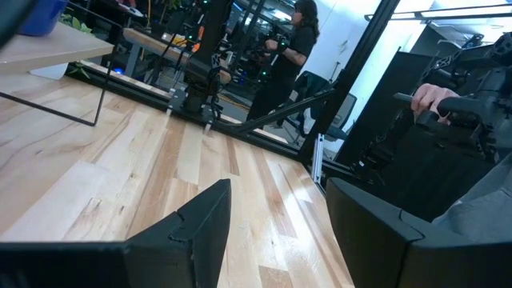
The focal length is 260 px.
**Question:** In the image from the wrist camera, what shift lines the gripper up on the blue bowl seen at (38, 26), in cm?
**Answer:** left by 24.9, up by 8.3

**Question:** how far is the blue bowl in front of gripper along the direction its pointing
Measure in cm.
**Answer:** 20.8

